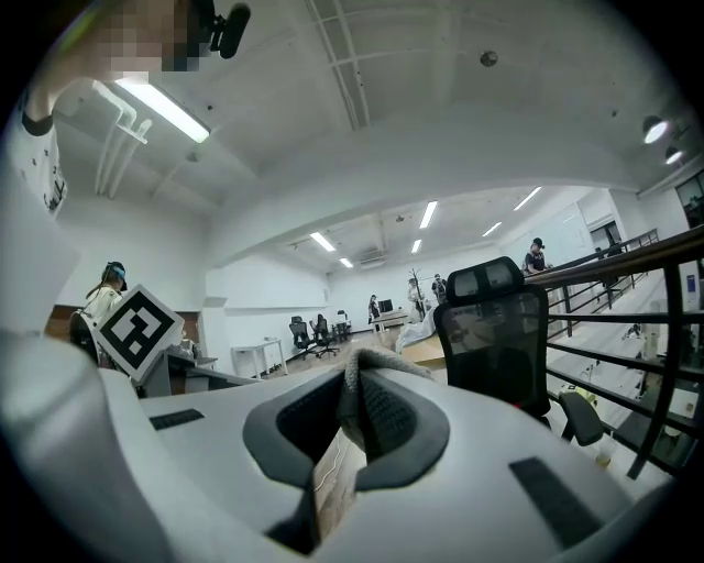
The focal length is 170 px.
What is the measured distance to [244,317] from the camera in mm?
2927

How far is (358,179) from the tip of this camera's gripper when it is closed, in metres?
2.059

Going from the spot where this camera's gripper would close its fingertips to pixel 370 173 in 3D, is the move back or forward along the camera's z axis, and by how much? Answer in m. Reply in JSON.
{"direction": "forward", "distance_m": 1.601}

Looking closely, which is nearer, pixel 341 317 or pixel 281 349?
pixel 281 349

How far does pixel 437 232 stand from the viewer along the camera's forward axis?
4761mm

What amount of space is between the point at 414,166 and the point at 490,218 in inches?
166.93

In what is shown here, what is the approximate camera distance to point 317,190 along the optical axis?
184.3cm

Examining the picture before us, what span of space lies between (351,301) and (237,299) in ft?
12.037

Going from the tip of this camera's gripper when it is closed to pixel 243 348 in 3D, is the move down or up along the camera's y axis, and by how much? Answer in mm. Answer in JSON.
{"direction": "down", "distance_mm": 1072}

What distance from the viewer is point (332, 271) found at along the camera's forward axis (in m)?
5.912

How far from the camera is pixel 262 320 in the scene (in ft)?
11.077

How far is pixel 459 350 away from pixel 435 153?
2.092 m

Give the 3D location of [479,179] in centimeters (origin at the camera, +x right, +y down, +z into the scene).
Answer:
(143.2, -119.5, 145.2)

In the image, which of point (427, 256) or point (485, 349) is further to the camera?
point (427, 256)

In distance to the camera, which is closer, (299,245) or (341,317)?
(299,245)

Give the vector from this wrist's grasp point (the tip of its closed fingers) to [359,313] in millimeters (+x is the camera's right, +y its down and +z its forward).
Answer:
(179, 1000, 5587)

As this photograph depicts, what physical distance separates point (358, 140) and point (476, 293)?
7.383 feet

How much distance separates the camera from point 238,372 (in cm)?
240.4

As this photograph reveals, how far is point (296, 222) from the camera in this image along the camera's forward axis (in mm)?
1882

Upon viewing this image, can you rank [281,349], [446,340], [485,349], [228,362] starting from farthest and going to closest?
1. [281,349]
2. [228,362]
3. [446,340]
4. [485,349]

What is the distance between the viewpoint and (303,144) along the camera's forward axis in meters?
1.907

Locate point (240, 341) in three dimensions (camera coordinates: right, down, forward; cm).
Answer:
(-215.9, 109.6, 269.6)

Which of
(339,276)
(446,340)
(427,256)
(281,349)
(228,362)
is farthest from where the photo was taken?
(339,276)

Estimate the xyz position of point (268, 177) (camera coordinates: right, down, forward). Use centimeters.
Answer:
(-124.6, -155.5, 202.9)

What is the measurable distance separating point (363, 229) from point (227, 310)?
12.173 feet

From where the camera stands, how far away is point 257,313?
3.295 meters

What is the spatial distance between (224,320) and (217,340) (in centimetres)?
36.5
